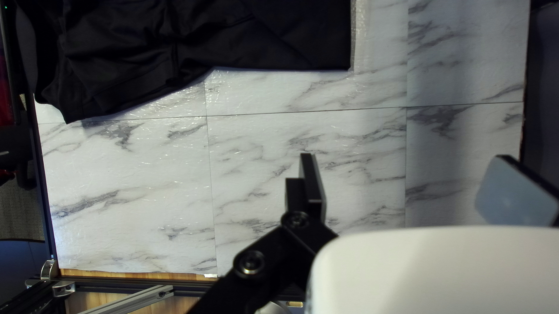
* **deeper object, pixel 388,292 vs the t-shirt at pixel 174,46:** the t-shirt at pixel 174,46
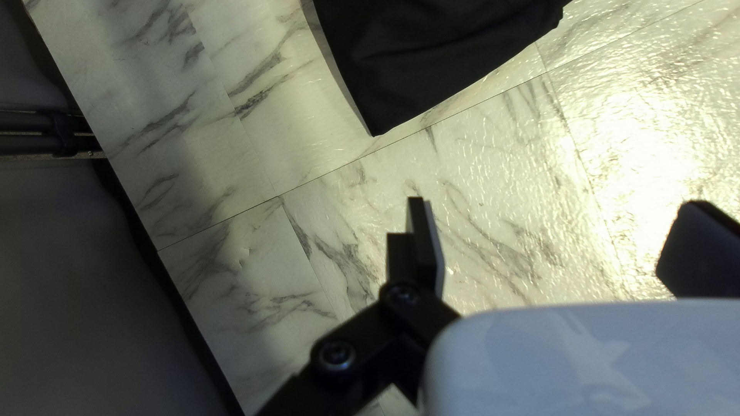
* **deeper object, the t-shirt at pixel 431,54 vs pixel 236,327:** pixel 236,327
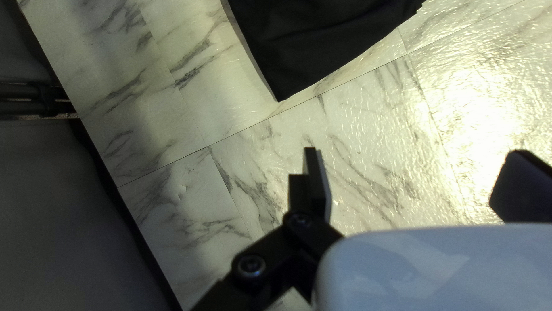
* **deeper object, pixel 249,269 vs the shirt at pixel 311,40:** the shirt at pixel 311,40
